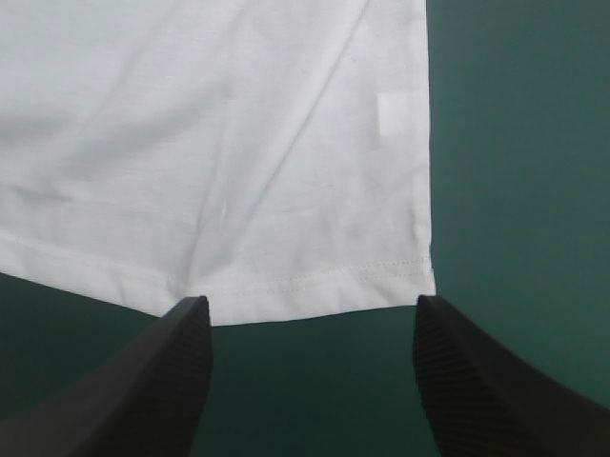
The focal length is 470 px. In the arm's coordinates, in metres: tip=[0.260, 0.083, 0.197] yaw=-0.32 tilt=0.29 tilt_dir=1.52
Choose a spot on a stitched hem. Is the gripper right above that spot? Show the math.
Stitched hem: at (315, 276)
Spot straight below the gripper: (324, 252)
Offset right in the image ≈ -0.004 m
Offset up in the image ≈ -0.012 m
Image right, in the arm's axes = (cos(yaw), sin(yaw)) = (cos(-0.32), sin(-0.32)) = (0.949, -0.315)
Image up, in the arm's axes = (-sin(yaw), cos(yaw)) = (0.315, 0.949)
Move = offset right × image right + offset up × image up = -0.004 × (0.949, -0.315) + (-0.012) × (0.315, 0.949) = (-0.008, -0.010) m
New position = tip + move = (0.260, 0.083) + (-0.008, -0.010) = (0.252, 0.073) m
Length of the move = √((-0.008)² + (-0.010)²) = 0.013 m
Lined up (within 0.02 m)? 0.013 < 0.02, so yes
